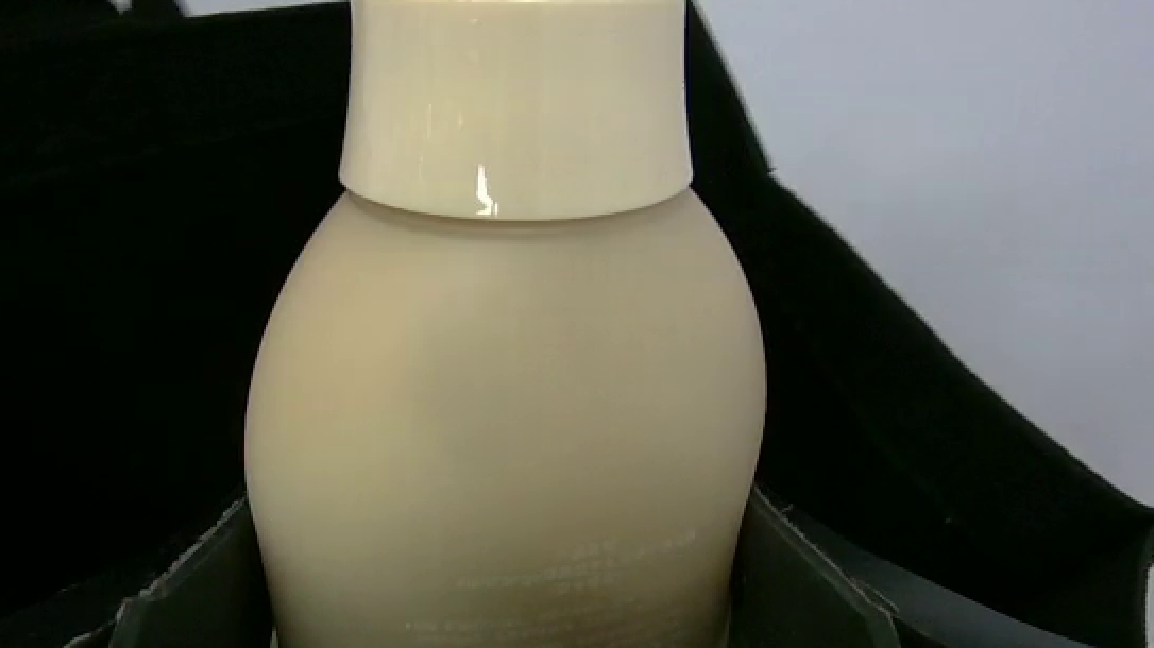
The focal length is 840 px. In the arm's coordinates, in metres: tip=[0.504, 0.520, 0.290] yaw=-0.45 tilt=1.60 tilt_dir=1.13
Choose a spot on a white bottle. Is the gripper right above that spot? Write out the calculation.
White bottle: pixel (504, 404)
Where the gripper would land: (506, 501)
Gap right in the image ≈ -0.011 m
Gap up in the image ≈ -0.025 m, after correcting for the viewing angle (in raw pixels, the point is above the landing spot)
Image right, in the arm's axes = (cos(yaw), sin(yaw)) = (cos(-0.45), sin(-0.45)) = (0.900, -0.435)
Image up, in the arm's axes = (-sin(yaw), cos(yaw)) = (0.435, 0.900)
Move = gap right × image right + gap up × image up = -0.011 × (0.900, -0.435) + (-0.025) × (0.435, 0.900) = (-0.021, -0.018) m
New position = tip + move = (0.504, 0.520) + (-0.021, -0.018) = (0.483, 0.502) m
Length of the move = √((-0.021)² + (-0.018)²) = 0.028 m
Lined up (within 0.02 m)? 0.028 ≥ 0.02, so no
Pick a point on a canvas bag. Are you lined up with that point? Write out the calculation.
Canvas bag: pixel (86, 192)
Where the gripper would land: (506, 501)
Gap right in the image ≈ -0.096 m
Gap up in the image ≈ 0.072 m
Image right, in the arm's axes = (cos(yaw), sin(yaw)) = (cos(-0.45), sin(-0.45)) = (0.900, -0.435)
Image up, in the arm's axes = (-sin(yaw), cos(yaw)) = (0.435, 0.900)
Move = gap right × image right + gap up × image up = -0.096 × (0.900, -0.435) + 0.072 × (0.435, 0.900) = (-0.055, 0.107) m
New position = tip + move = (0.504, 0.520) + (-0.055, 0.107) = (0.449, 0.627) m
Length of the move = √((-0.055)² + 0.107²) = 0.120 m
Lined up (within 0.02 m)? 0.120 ≥ 0.02, so no
